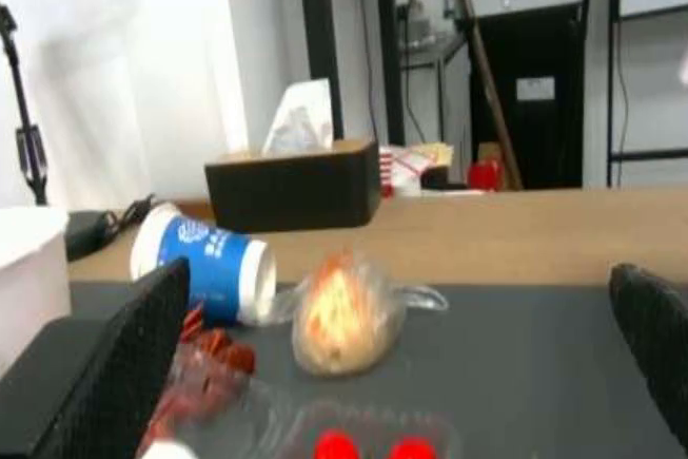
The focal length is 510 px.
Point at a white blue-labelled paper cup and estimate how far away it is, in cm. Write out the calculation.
Location: (232, 265)
Opposite edges: (136, 239), (272, 295)
Size in the image = √((272 − 136)² + (295 − 239)²) = 147 px
Physical size ≈ 13.4 cm
Distance from the camera = focal length × physical size / size in the image = 510 × 13.4 / 147 = 46.5 cm
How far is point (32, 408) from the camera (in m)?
0.075
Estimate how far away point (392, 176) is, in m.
1.194
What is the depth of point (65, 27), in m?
0.845
